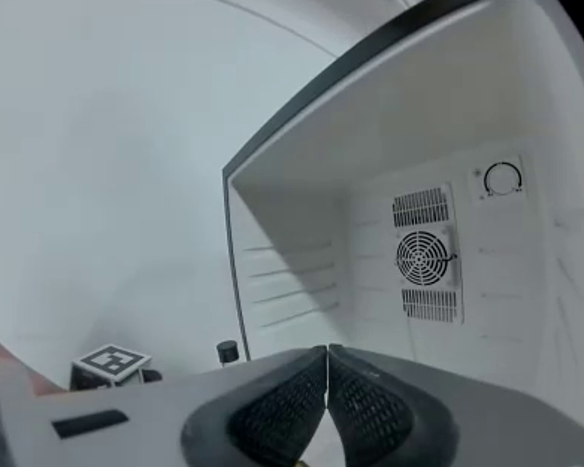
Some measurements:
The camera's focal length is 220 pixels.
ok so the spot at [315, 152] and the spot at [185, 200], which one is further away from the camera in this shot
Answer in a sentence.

The spot at [185, 200] sits farther back.

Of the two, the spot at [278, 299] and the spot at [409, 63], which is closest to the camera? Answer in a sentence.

The spot at [409, 63] is closer to the camera.

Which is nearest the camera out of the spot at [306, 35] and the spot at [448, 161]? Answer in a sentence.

The closer one is the spot at [448, 161].

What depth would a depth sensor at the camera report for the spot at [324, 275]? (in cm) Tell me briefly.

Around 39.4 cm.

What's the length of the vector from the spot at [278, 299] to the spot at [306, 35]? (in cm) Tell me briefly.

Best guess: 122.7 cm.

